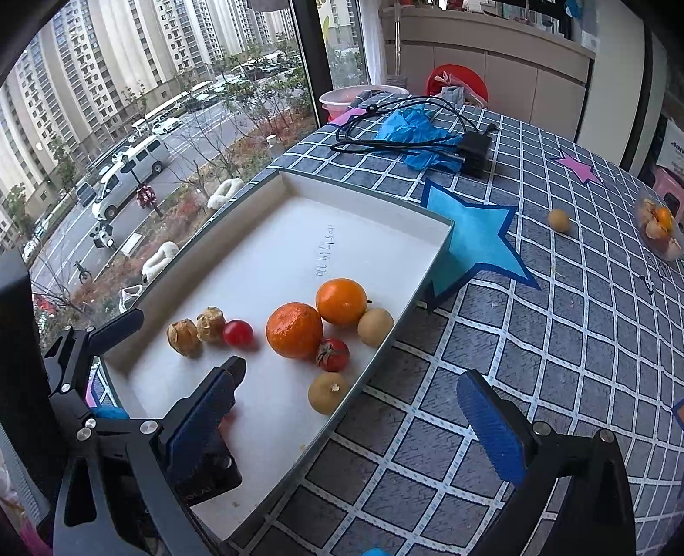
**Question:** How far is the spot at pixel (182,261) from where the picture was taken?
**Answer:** 0.235 m

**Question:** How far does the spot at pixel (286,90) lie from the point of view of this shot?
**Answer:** 1.030 m

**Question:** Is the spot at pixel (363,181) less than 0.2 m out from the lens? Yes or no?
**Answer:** No

